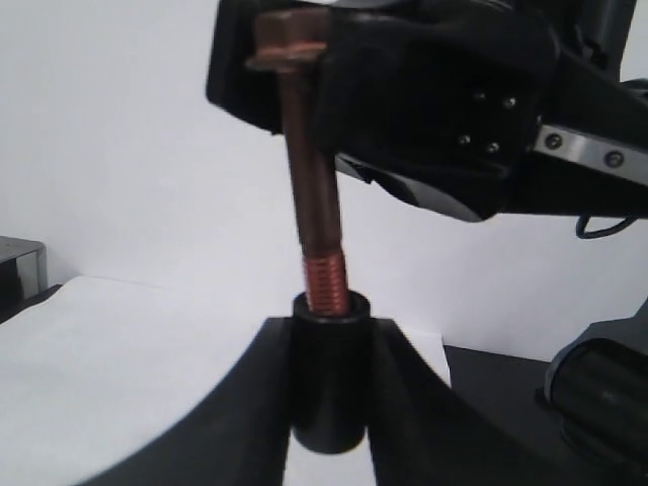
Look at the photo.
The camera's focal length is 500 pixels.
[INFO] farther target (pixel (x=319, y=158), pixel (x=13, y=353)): Pixel (x=13, y=353).
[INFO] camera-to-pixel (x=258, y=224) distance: 0.72 m.
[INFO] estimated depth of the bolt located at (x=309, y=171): 0.10 m.
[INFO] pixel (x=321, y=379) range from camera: 0.10 m.
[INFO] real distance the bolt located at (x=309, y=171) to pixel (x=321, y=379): 0.04 m.
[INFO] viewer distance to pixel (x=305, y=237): 0.10 m.
